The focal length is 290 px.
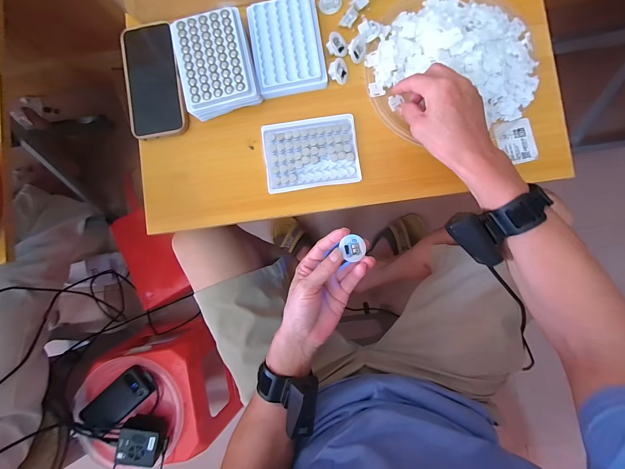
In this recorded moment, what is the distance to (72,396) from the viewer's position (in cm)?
56.7

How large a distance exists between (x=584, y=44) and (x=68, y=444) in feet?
4.600

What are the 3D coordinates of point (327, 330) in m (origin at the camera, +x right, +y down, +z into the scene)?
(0.018, 0.120, 0.360)

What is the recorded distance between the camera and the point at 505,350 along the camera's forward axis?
1.337 ft

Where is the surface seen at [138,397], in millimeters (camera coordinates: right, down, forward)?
(-342, 319, 564)

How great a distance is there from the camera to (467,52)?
37.1cm

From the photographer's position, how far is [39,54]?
712 mm

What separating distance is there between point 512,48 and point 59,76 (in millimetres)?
1064

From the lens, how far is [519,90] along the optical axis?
14.98 inches

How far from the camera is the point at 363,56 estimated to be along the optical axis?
0.402m

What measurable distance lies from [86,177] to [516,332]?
112.0 cm

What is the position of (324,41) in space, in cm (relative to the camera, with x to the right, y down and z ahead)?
(1.6, -27.4, 40.7)

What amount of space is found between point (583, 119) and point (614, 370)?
76.5 centimetres

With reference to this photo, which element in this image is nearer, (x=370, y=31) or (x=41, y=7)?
(x=370, y=31)

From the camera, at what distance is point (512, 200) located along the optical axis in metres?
0.305

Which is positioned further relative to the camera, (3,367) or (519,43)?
(3,367)

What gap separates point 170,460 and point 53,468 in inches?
7.87

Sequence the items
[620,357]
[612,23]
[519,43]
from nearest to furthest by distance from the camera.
[620,357] → [519,43] → [612,23]

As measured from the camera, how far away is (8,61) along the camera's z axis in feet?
2.172

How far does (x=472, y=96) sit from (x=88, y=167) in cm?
103.8

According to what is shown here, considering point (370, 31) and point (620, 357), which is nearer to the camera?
point (620, 357)

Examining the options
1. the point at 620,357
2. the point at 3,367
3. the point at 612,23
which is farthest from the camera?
the point at 612,23

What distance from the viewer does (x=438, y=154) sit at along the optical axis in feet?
1.110
